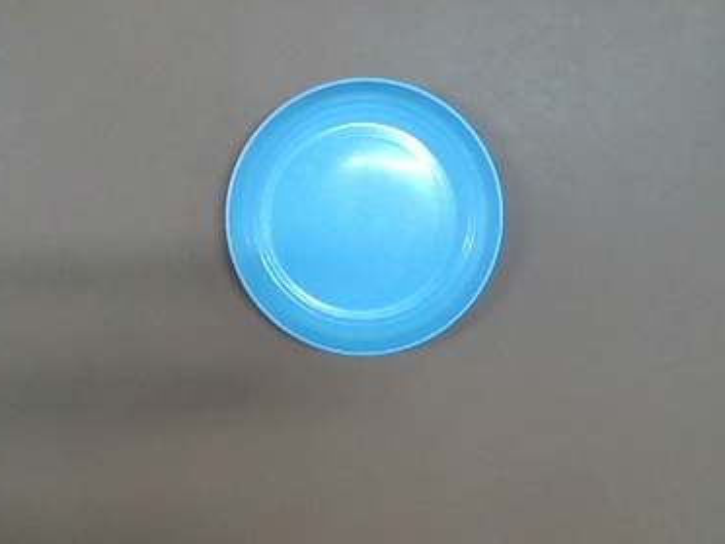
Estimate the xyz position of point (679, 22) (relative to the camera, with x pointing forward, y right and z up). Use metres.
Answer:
(0.543, 0.222, 0.175)

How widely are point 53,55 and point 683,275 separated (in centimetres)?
49.0

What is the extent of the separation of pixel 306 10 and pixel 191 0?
3.26 inches

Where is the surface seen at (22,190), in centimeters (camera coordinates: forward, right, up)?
(55.7, -25.6, 6.2)

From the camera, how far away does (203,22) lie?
541 mm

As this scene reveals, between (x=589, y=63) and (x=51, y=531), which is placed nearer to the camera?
(x=589, y=63)

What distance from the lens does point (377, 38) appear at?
21.39 inches

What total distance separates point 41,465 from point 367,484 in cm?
26.1

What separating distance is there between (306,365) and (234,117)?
0.19 meters

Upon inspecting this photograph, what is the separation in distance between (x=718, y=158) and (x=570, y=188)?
107 millimetres

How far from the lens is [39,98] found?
1.796ft

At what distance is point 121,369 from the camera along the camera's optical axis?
0.58 meters

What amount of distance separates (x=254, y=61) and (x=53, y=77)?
5.85 inches

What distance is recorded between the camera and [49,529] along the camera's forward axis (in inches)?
23.33

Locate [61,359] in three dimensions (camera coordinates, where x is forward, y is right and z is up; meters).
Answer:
(0.574, -0.235, -0.069)

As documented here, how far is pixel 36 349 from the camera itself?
0.57 meters

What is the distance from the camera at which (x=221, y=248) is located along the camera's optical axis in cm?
56.3

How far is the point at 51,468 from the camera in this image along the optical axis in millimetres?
586

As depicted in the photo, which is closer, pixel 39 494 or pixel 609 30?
pixel 609 30

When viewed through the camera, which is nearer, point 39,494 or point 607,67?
point 607,67

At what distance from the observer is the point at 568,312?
57.1cm
